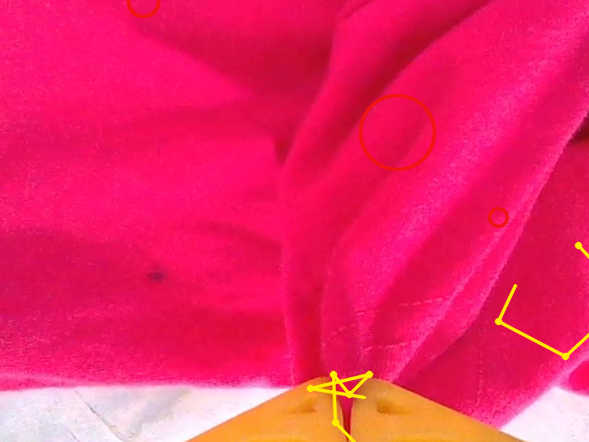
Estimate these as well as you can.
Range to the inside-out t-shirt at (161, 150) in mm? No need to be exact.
Roughly 130 millimeters.
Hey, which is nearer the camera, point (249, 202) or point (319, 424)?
Point (319, 424).
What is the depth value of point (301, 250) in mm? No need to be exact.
Roughly 126 millimeters.
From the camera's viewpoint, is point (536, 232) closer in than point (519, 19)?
No.
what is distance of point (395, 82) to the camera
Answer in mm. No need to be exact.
Roughly 117 millimeters.
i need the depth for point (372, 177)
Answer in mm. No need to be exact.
Roughly 118 millimeters.
